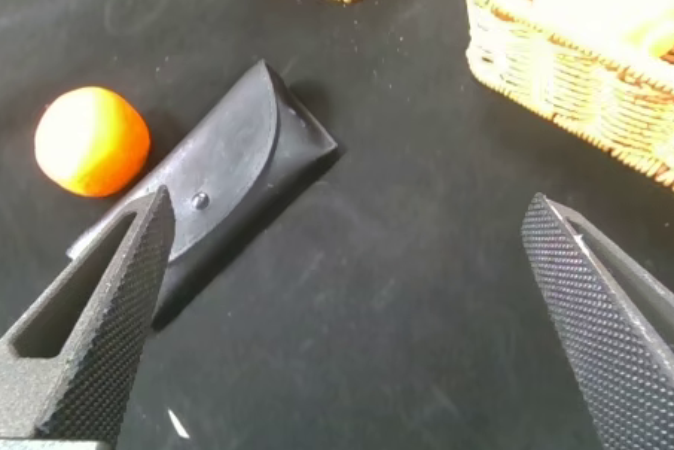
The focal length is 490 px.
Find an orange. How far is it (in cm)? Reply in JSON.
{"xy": [92, 134], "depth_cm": 31.5}
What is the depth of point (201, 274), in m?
0.29
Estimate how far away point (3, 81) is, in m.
0.47
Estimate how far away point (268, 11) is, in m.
0.36
